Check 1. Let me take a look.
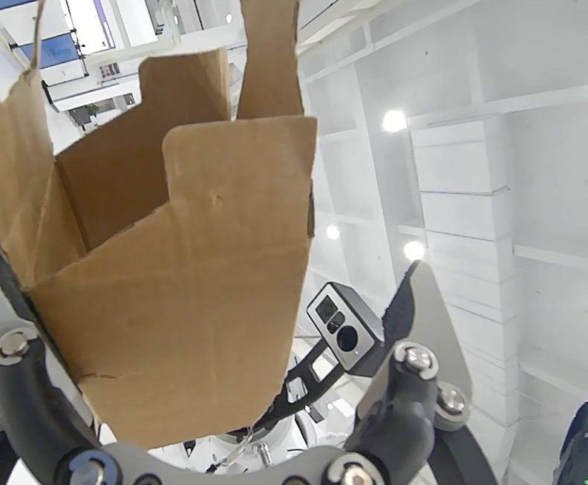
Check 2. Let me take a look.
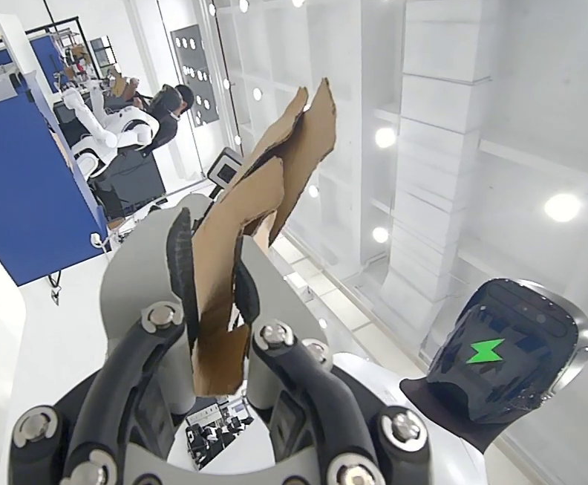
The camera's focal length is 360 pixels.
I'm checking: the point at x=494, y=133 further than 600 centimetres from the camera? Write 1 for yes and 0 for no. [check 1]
0
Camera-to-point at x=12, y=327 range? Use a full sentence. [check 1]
Relative to the camera, the point at x=12, y=327 sits at a depth of 7 centimetres.
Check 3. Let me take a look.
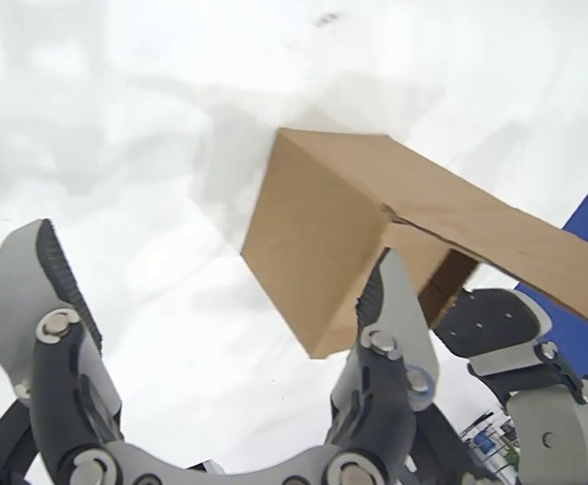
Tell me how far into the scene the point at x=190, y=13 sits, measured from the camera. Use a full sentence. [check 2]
The point at x=190, y=13 sits 689 centimetres from the camera.
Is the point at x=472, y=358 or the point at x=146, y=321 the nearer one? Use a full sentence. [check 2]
In the comparison between the point at x=472, y=358 and the point at x=146, y=321, the closer to the camera is the point at x=146, y=321.
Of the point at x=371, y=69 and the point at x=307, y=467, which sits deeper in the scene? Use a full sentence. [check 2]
Out of the point at x=371, y=69 and the point at x=307, y=467, the one further from the camera is the point at x=371, y=69.
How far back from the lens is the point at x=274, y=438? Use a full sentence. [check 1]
The depth of the point at x=274, y=438 is 29 centimetres.
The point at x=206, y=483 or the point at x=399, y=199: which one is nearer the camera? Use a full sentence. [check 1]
In the comparison between the point at x=206, y=483 and the point at x=399, y=199, the closer to the camera is the point at x=206, y=483.
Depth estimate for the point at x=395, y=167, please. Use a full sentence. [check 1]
The camera is separated from the point at x=395, y=167 by 564 centimetres.
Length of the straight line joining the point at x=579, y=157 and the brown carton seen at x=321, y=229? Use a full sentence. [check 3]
A string stretched from the point at x=579, y=157 to the brown carton seen at x=321, y=229 would measure 36 centimetres.
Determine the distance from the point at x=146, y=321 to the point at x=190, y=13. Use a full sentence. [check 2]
From the point at x=146, y=321 to the point at x=190, y=13 it is 851 centimetres.
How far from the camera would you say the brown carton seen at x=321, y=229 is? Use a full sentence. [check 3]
The range from the camera to the brown carton seen at x=321, y=229 is 16 centimetres.
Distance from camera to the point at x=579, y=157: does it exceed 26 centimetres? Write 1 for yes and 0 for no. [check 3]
1
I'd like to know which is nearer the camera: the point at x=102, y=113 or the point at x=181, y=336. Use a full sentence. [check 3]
Of the point at x=181, y=336 and the point at x=102, y=113, the one nearer the lens is the point at x=102, y=113.
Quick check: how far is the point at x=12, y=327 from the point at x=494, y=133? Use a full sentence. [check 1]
The point at x=12, y=327 and the point at x=494, y=133 are 504 centimetres apart.
